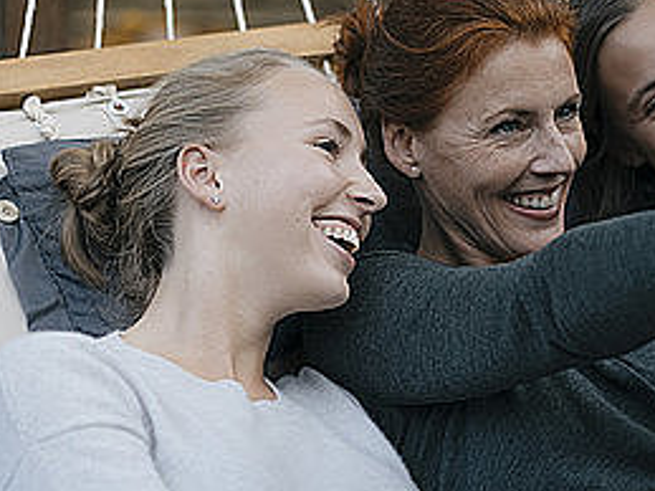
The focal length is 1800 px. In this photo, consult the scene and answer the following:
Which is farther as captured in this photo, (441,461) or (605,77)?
(605,77)

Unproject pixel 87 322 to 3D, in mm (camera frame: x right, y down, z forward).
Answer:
(-234, 75, 1771)

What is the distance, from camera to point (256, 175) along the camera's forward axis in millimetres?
1590

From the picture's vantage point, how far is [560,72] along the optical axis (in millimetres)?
1792

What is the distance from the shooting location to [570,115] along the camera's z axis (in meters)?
1.82

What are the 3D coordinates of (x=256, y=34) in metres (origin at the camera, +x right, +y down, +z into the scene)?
(-0.09, -0.27, 2.29)

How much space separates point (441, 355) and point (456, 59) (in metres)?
0.36

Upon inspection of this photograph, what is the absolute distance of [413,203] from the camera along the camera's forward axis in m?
1.90

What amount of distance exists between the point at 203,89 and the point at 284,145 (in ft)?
0.38

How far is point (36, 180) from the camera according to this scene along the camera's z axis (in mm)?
1921

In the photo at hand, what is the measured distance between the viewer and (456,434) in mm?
1653

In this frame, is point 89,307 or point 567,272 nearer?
point 567,272

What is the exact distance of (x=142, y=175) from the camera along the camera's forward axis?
1.69 m

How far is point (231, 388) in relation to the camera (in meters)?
1.52

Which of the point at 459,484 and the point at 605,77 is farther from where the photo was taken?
the point at 605,77

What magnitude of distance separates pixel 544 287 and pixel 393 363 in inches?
7.4

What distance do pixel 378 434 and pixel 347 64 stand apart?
47cm

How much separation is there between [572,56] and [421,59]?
0.25 metres

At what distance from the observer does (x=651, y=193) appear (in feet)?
6.75

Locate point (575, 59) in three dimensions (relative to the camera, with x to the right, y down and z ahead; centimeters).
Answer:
(28, -21, 202)

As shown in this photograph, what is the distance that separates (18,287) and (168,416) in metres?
0.43
